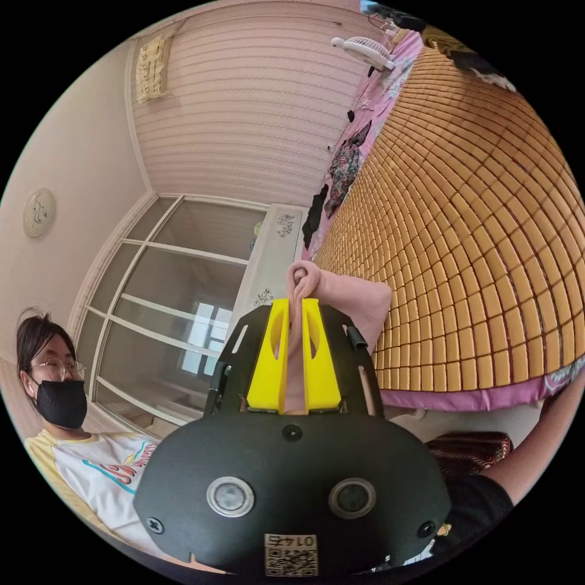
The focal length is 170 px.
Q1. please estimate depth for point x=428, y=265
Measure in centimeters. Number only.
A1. 28.7

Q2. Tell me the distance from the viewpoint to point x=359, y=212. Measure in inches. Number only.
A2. 27.1

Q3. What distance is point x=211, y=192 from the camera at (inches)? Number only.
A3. 86.2

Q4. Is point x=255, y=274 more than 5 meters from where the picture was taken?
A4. Nope

